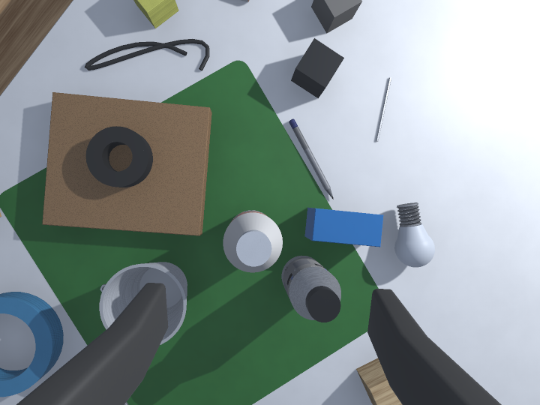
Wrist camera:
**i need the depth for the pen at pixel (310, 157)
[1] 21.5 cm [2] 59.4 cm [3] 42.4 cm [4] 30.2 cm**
3

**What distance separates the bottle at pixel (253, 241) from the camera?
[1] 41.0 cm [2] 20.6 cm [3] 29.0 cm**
3

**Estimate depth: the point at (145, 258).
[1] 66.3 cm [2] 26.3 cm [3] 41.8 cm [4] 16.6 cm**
3

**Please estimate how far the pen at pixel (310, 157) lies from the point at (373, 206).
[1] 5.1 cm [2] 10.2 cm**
2

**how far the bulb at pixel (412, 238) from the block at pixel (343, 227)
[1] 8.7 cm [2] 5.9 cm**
1

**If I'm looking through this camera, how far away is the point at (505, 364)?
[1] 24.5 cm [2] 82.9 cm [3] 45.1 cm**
3

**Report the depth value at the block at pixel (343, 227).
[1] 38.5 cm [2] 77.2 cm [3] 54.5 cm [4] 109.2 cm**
1

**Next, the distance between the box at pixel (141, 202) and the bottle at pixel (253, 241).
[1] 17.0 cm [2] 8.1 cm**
1

